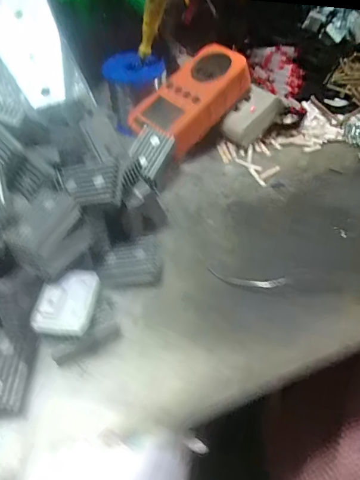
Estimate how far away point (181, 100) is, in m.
0.37
